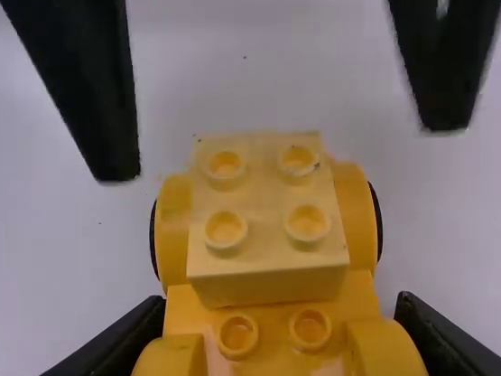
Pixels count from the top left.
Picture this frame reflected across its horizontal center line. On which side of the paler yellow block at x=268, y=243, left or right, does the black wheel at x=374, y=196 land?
right
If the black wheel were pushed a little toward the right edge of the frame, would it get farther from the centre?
yes
